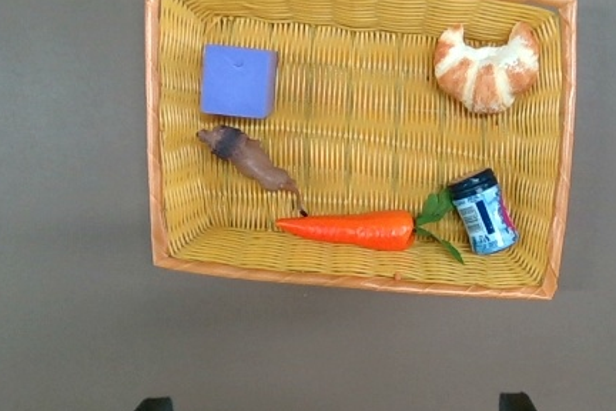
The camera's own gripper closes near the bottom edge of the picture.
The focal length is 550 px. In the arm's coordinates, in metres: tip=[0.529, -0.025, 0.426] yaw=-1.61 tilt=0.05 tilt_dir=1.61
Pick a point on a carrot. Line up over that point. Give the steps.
Carrot: at (389, 229)
Spot straight below the gripper: (379, 213)
Error right in the picture ≈ 0.011 m
Error up in the picture ≈ -0.015 m
Picture right, in the arm's axes = (cos(yaw), sin(yaw)) = (cos(-1.61), sin(-1.61)) = (-0.039, -0.999)
Picture up, in the arm's axes = (-sin(yaw), cos(yaw)) = (0.999, -0.039)
Move = error right · picture right + error up · picture up = 0.011 · (-0.039, -0.999) + (-0.015) · (0.999, -0.039) = (-0.015, -0.010) m
New position = tip + move = (0.529, -0.025) + (-0.015, -0.010) = (0.514, -0.035) m
Distance to move = √((-0.015)² + (-0.010)²) = 0.018 m
Already lined up (within 0.02 m)? 0.018 < 0.02, so yes
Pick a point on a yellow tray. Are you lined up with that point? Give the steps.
Yellow tray: at (364, 129)
Spot straight below the gripper: (379, 213)
Error right in the picture ≈ -0.015 m
Error up in the picture ≈ 0.085 m
Picture right, in the arm's axes = (cos(yaw), sin(yaw)) = (cos(-1.61), sin(-1.61)) = (-0.039, -0.999)
Picture up, in the arm's axes = (-sin(yaw), cos(yaw)) = (0.999, -0.039)
Move = error right · picture right + error up · picture up = -0.015 · (-0.039, -0.999) + 0.085 · (0.999, -0.039) = (0.086, 0.012) m
New position = tip + move = (0.529, -0.025) + (0.086, 0.012) = (0.615, -0.013) m
Distance to move = √(0.086² + 0.012²) = 0.087 m
Lined up (within 0.02 m)? 0.087 ≥ 0.02, so no
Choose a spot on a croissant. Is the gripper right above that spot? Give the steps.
Croissant: at (484, 77)
Spot straight below the gripper: (379, 213)
Error right in the picture ≈ 0.100 m
Error up in the picture ≈ 0.131 m
Picture right, in the arm's axes = (cos(yaw), sin(yaw)) = (cos(-1.61), sin(-1.61)) = (-0.039, -0.999)
Picture up, in the arm's axes = (-sin(yaw), cos(yaw)) = (0.999, -0.039)
Move = error right · picture right + error up · picture up = 0.100 · (-0.039, -0.999) + 0.131 · (0.999, -0.039) = (0.127, -0.105) m
New position = tip + move = (0.529, -0.025) + (0.127, -0.105) = (0.656, -0.130) m
Distance to move = √(0.127² + (-0.105)²) = 0.165 m
Lined up (within 0.02 m)? 0.165 ≥ 0.02, so no
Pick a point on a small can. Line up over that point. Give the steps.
Small can: at (478, 200)
Spot straight below the gripper: (379, 213)
Error right in the picture ≈ 0.096 m
Error up in the picture ≈ 0.015 m
Picture right, in the arm's axes = (cos(yaw), sin(yaw)) = (cos(-1.61), sin(-1.61)) = (-0.039, -0.999)
Picture up, in the arm's axes = (-sin(yaw), cos(yaw)) = (0.999, -0.039)
Move = error right · picture right + error up · picture up = 0.096 · (-0.039, -0.999) + 0.015 · (0.999, -0.039) = (0.011, -0.096) m
New position = tip + move = (0.529, -0.025) + (0.011, -0.096) = (0.540, -0.121) m
Distance to move = √(0.011² + (-0.096)²) = 0.097 m
Already lined up (within 0.02 m)? 0.097 ≥ 0.02, so no
